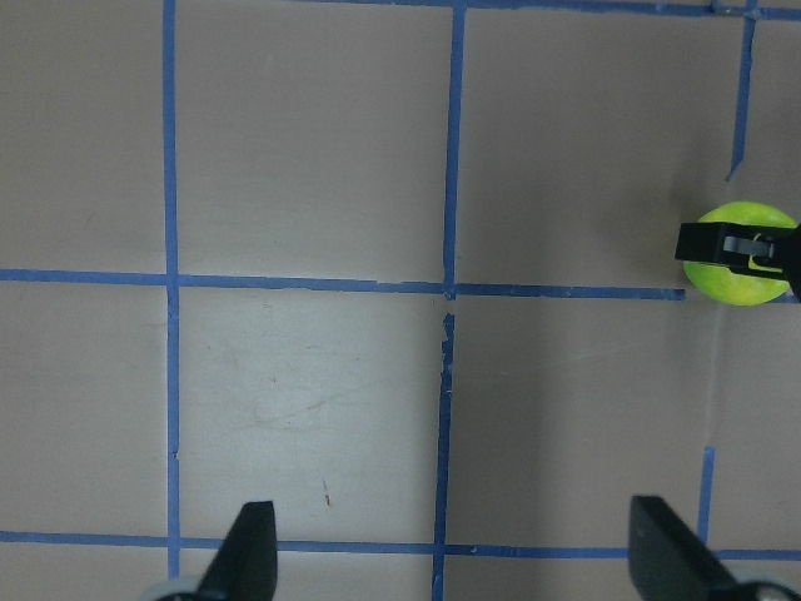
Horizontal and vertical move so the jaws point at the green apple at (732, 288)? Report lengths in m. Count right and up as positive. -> 0.238, 0.036
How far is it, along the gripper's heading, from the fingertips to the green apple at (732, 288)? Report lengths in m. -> 0.294
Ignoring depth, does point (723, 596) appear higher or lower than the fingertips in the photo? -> lower
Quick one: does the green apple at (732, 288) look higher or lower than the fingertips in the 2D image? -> higher
